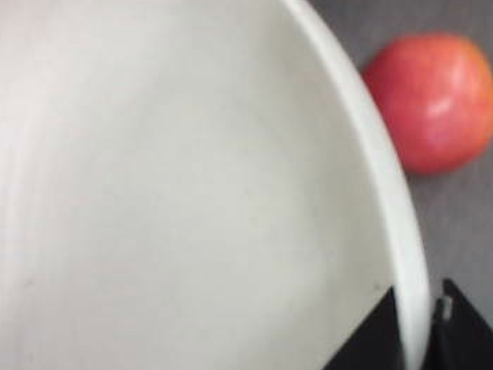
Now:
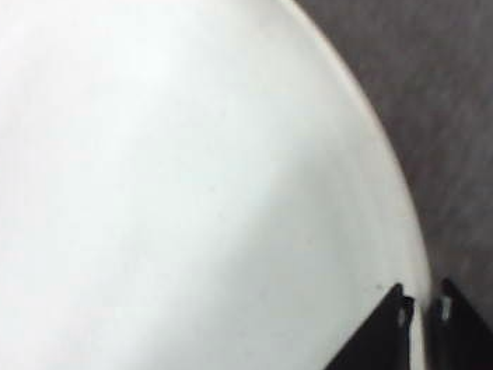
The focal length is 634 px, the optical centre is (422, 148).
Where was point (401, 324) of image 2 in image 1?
on the gripper
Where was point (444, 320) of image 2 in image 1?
on the gripper
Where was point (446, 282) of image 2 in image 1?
on the gripper
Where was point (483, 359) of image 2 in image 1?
on the gripper
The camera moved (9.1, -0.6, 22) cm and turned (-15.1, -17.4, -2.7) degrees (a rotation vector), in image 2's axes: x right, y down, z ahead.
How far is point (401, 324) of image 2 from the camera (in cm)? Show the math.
Same point in image 1: it moves with the camera, so can't triangulate
Estimated depth ≈ 10.4 cm
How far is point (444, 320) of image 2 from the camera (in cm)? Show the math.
Same point in image 1: it moves with the camera, so can't triangulate
Estimated depth ≈ 10.6 cm
